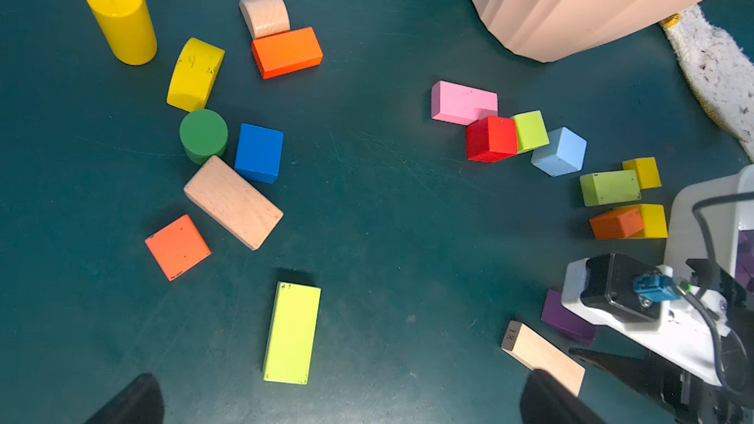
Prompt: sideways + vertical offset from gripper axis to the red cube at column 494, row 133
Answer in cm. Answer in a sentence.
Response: In the gripper's frame, pointing the fingers straight at the red cube at column 494, row 133 calls for a shift of 12.9 cm to the right and 2.2 cm down.

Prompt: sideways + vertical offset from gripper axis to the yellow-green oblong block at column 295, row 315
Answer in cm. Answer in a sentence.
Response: The sideways and vertical offset from the gripper's axis to the yellow-green oblong block at column 295, row 315 is 3.0 cm to the left and 10.5 cm down.

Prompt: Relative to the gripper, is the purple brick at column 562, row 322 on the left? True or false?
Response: false

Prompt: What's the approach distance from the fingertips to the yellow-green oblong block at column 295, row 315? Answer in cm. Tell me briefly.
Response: 11.9 cm forward.

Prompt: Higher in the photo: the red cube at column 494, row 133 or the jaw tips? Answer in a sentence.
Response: In the photo, the red cube at column 494, row 133 appears higher than the jaw tips.

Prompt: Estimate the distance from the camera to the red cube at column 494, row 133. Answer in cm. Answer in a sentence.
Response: It's 30.5 cm away.

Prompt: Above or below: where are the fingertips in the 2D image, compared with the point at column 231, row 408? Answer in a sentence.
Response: In the 2D image, the fingertips are above the point at column 231, row 408.

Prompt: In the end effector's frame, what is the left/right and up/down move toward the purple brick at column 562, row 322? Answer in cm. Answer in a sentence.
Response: In gripper coordinates, pointing the fingers straight at the purple brick at column 562, row 322 calls for a shift of 19.6 cm to the right and 16.5 cm down.

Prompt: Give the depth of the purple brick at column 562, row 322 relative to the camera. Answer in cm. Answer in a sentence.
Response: The camera is 32.0 cm from the purple brick at column 562, row 322.

